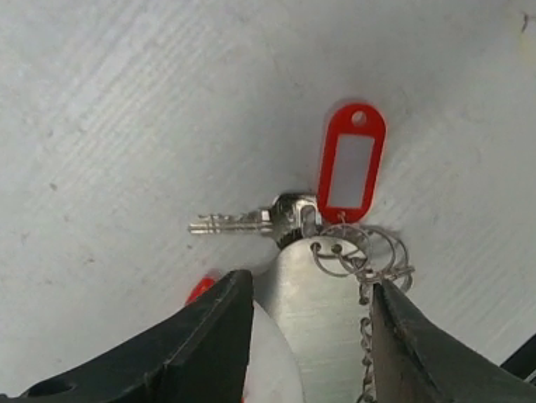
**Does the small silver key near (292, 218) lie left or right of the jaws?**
left

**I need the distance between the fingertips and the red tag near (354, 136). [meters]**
0.080

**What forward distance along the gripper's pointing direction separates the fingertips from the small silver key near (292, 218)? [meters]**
0.059

